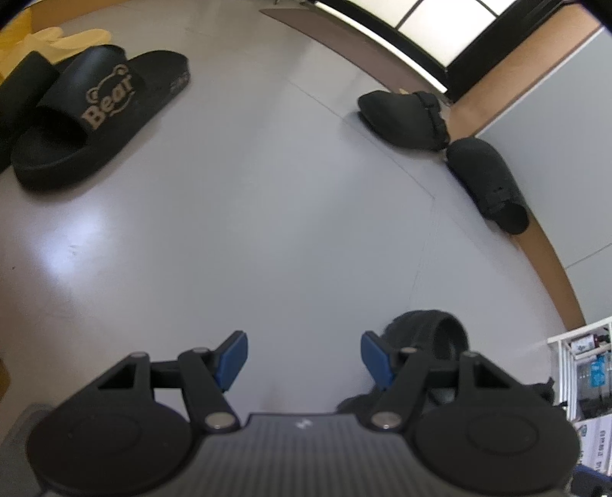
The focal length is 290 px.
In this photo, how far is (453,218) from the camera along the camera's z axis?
0.467m

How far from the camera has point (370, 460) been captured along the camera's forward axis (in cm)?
4.7

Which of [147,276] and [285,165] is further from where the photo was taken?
[285,165]

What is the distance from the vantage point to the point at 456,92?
0.802 metres

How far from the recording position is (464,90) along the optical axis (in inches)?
30.73

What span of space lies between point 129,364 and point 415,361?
10.0cm

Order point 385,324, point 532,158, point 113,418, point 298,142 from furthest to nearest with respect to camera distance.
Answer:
point 532,158
point 298,142
point 385,324
point 113,418

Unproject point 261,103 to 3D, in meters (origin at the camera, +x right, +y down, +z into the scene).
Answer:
(-0.063, -0.237, 0.355)

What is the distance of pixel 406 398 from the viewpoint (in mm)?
68

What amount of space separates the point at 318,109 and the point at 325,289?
30.9 centimetres

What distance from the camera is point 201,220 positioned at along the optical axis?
9.70 inches

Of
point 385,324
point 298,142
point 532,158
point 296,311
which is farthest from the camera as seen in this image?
point 532,158

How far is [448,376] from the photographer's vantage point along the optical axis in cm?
8.5

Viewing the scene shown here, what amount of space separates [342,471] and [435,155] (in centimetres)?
65.2

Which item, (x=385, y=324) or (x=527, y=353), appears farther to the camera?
(x=527, y=353)

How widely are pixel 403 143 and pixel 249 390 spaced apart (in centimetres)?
46.5

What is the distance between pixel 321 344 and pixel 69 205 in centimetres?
27.4

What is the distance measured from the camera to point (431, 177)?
1.608 ft

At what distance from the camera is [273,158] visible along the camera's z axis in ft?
1.046

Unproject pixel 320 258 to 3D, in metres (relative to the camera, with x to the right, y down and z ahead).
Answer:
(0.015, -0.009, 0.291)

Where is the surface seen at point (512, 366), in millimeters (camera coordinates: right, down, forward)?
(388, 187, 399)

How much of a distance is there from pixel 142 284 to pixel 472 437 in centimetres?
22.9

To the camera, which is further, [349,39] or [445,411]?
[349,39]
